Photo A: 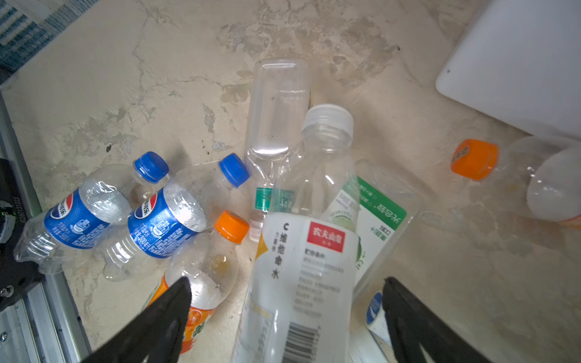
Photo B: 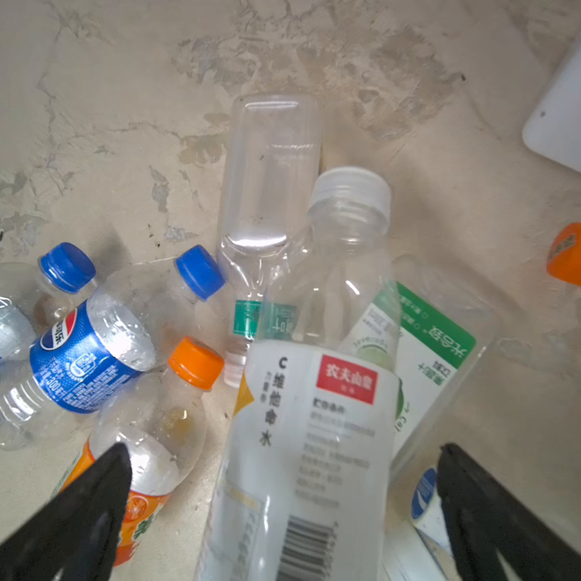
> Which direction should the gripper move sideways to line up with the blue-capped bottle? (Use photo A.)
Left
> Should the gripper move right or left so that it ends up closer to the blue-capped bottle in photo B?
Left
